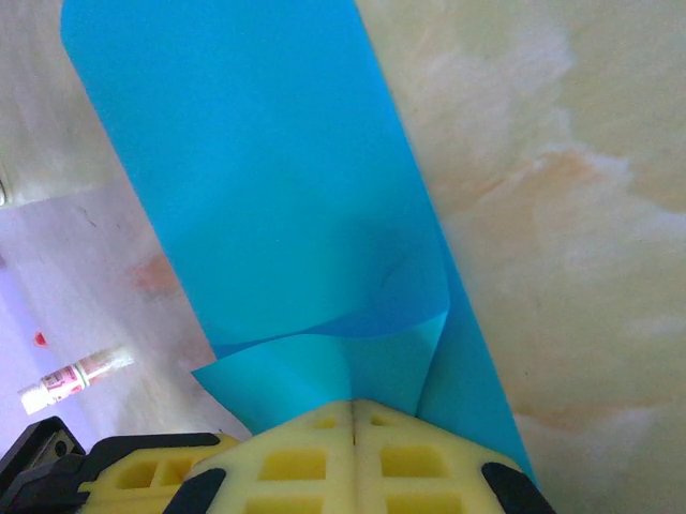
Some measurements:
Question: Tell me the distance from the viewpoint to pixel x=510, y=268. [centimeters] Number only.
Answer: 5.7

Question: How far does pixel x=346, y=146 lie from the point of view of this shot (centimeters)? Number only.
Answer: 6.8

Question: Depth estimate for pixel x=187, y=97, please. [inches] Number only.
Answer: 3.7

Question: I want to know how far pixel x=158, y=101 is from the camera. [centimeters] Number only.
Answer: 10.4

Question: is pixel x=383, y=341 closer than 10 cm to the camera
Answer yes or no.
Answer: yes

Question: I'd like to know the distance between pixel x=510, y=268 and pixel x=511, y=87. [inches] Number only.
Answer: 0.9

